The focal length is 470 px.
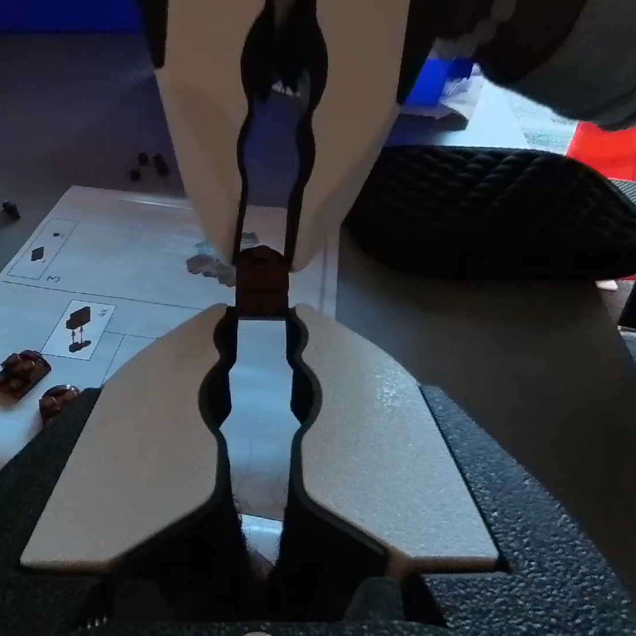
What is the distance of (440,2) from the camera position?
0.138 metres

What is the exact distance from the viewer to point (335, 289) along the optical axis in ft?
0.843

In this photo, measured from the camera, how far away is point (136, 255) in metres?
0.254

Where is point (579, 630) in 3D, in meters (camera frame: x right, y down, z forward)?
(0.030, 0.037, 0.058)

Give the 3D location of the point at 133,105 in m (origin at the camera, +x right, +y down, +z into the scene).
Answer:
(-0.161, -0.182, 0.391)

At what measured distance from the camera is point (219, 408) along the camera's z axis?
102 mm

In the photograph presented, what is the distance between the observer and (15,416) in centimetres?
17.4

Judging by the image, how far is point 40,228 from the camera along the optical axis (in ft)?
0.853

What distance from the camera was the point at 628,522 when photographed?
186mm

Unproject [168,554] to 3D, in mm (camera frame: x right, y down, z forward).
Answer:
(-22, 34, 63)

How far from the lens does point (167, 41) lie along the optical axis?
0.404ft

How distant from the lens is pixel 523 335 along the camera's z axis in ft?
0.825
